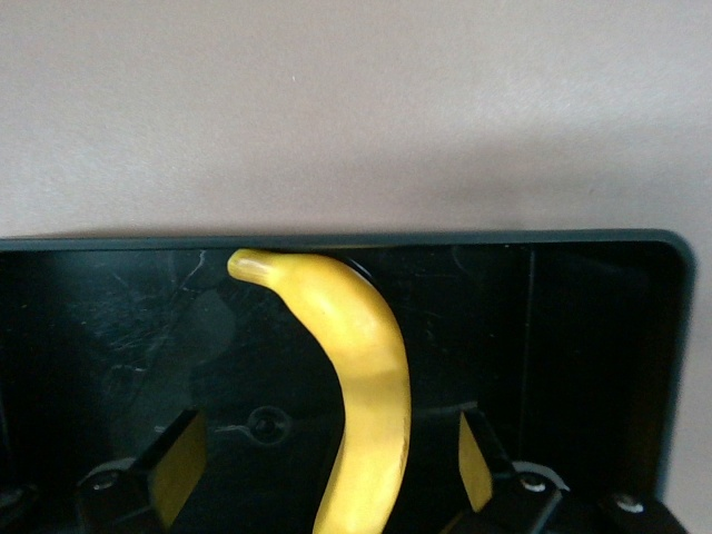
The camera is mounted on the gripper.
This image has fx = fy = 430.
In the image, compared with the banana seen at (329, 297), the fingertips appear lower.
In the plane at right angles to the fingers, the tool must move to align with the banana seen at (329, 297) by 0.003 m left and 0.047 m up.
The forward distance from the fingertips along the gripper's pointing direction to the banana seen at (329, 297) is 0.040 m.
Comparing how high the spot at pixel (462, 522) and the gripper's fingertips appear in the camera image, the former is lower.
